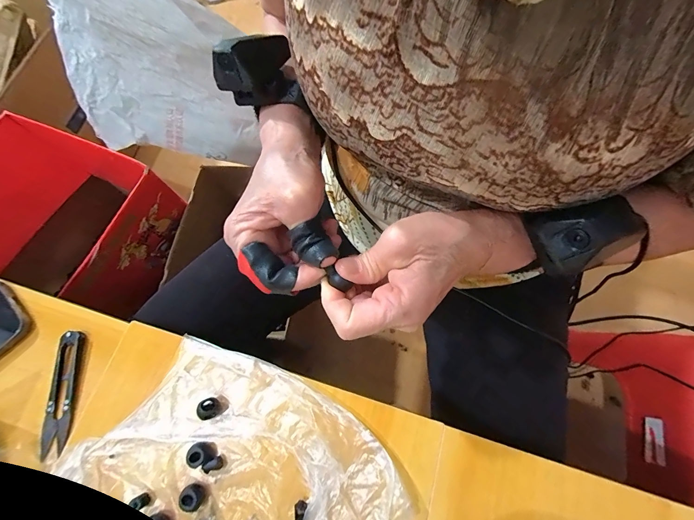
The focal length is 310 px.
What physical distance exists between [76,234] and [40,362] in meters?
0.67

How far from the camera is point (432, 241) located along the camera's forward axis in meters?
0.18

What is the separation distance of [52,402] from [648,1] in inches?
17.58

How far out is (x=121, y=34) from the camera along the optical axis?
40.8 centimetres

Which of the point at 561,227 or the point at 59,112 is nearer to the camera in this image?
the point at 561,227

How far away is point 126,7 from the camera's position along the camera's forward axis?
39.6cm

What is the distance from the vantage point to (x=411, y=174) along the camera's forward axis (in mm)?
193

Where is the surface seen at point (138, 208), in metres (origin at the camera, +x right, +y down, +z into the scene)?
(-0.361, -0.089, 0.533)

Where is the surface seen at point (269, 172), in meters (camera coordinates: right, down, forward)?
(-0.051, -0.058, 0.203)

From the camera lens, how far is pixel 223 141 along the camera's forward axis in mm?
552

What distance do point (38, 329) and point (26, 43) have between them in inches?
29.43

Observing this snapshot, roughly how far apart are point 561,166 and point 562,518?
259mm

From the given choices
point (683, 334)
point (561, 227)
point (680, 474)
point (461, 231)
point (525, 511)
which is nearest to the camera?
point (561, 227)

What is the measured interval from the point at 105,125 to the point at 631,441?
36.88 inches

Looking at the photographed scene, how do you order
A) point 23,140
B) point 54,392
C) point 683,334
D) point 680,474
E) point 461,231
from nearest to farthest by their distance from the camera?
point 461,231 < point 54,392 < point 680,474 < point 683,334 < point 23,140

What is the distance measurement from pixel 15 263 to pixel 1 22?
1.615ft

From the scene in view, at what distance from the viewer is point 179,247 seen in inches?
24.05

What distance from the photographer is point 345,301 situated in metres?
0.19

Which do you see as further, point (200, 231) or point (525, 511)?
point (200, 231)

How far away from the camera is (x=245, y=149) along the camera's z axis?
1.934ft

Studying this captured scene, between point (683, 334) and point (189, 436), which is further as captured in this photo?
point (683, 334)

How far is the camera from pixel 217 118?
52.3 centimetres

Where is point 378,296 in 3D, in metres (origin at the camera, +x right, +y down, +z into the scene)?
(0.019, 0.022, 0.188)
